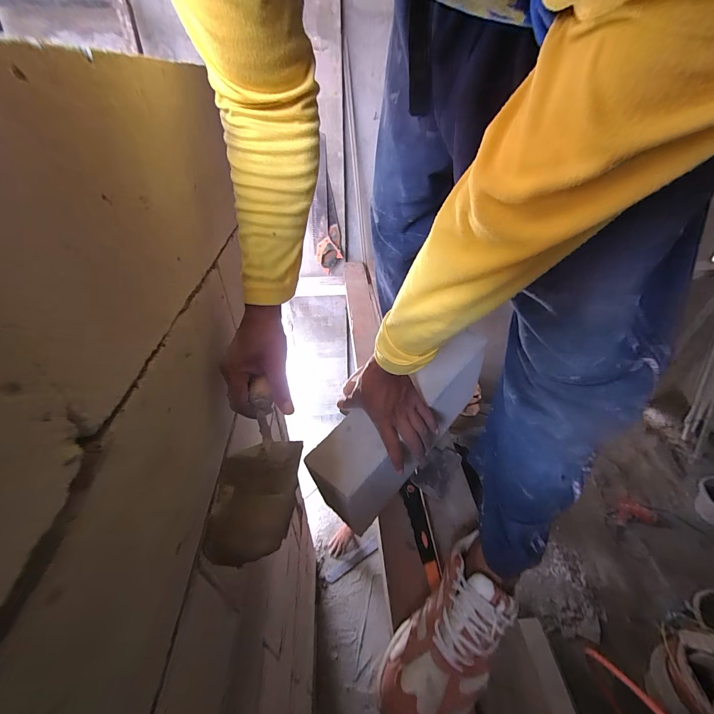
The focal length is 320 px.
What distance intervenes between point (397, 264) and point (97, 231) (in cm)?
44.7

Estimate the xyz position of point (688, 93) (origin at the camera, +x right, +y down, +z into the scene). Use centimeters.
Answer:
(13.5, -10.8, 13.2)

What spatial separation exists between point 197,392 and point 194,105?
341 millimetres

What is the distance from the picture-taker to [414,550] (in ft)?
1.892

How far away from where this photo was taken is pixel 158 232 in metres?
0.298

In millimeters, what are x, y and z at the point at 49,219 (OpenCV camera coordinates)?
(-176, -79, 184)

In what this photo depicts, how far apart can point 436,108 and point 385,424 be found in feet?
1.406

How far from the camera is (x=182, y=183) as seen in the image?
1.146ft

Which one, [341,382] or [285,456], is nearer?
[285,456]

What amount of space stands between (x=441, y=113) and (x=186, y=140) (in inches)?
11.74

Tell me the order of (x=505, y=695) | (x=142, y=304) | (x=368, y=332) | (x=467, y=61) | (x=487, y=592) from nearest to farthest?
(x=142, y=304), (x=467, y=61), (x=487, y=592), (x=505, y=695), (x=368, y=332)

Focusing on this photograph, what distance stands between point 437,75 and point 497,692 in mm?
810

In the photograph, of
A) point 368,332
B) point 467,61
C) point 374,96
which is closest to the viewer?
point 467,61

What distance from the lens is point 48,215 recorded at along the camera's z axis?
0.183m

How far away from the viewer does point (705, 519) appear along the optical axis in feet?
5.765

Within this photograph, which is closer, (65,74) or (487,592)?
(65,74)

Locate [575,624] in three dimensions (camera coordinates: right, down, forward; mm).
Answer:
(952, 1164, 1402)

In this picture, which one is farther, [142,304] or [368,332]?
[368,332]

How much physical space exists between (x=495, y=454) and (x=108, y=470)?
0.427 meters

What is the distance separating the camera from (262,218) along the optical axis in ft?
1.208

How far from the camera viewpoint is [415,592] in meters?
0.531

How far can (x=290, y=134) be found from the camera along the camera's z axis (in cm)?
34.7

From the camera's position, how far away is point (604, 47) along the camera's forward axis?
0.142m
